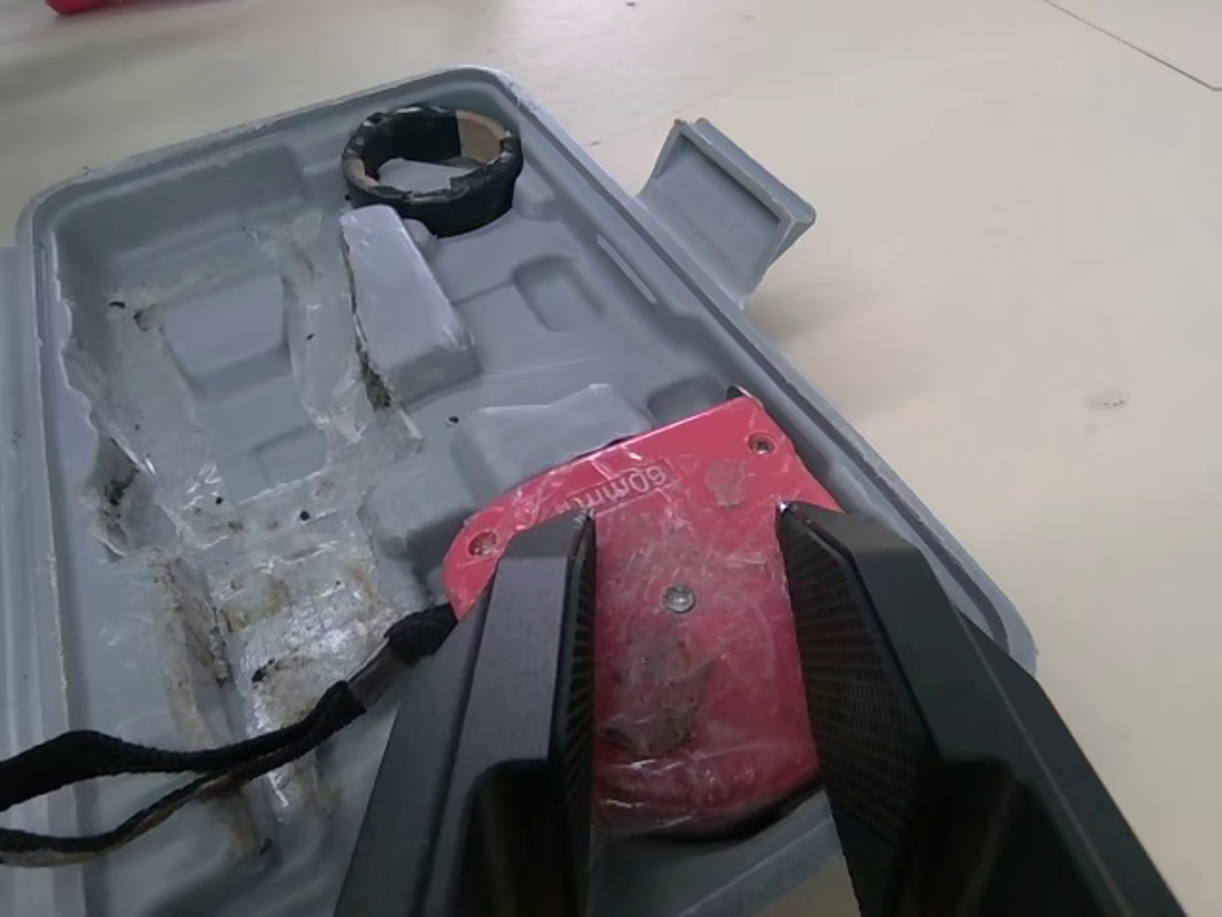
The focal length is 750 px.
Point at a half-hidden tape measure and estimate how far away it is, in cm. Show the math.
Position in the image: (676, 564)
Edge pixels: (574, 460), (807, 780)
Apparent size = sqrt((807 - 574)^2 + (780 - 460)^2) = 396 px
Actual size ≈ 5.5 cm
Depth = focal length * actual size / apparent size = 750 * 5.5 / 396 = 10.4 cm
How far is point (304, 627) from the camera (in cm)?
11.6
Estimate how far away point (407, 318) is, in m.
0.14
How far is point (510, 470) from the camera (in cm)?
11.9
